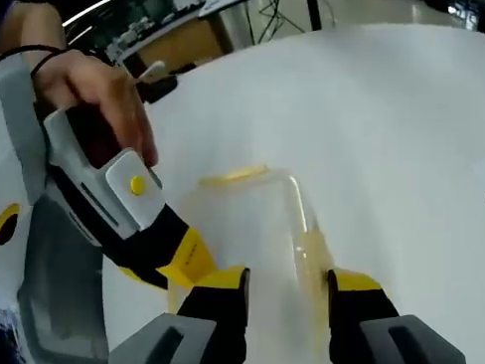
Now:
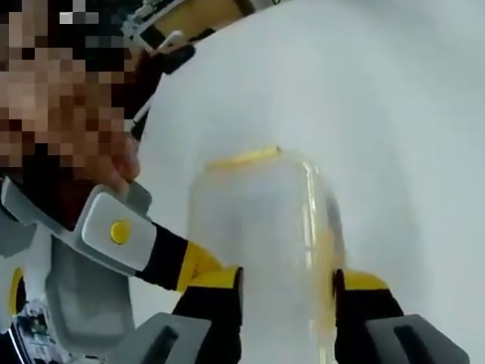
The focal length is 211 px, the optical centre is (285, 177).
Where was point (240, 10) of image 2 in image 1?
[220, 49]
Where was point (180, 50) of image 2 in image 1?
[162, 81]
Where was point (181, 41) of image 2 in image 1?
[163, 72]
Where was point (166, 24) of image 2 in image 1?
[149, 53]
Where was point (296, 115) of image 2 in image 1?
[274, 143]
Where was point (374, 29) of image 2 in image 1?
[346, 67]
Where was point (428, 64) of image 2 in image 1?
[394, 96]
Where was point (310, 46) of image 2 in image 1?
[288, 82]
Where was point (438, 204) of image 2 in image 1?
[408, 213]
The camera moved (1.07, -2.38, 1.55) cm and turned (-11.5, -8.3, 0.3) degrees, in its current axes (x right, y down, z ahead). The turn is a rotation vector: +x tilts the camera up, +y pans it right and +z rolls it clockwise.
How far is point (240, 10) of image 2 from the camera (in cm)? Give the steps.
In image 1: (220, 49)
Lens distortion: too large to triangulate
Depth ≈ 135.5 cm
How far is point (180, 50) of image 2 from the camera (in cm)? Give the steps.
In image 1: (162, 81)
Lens distortion: too large to triangulate
Depth ≈ 40.2 cm
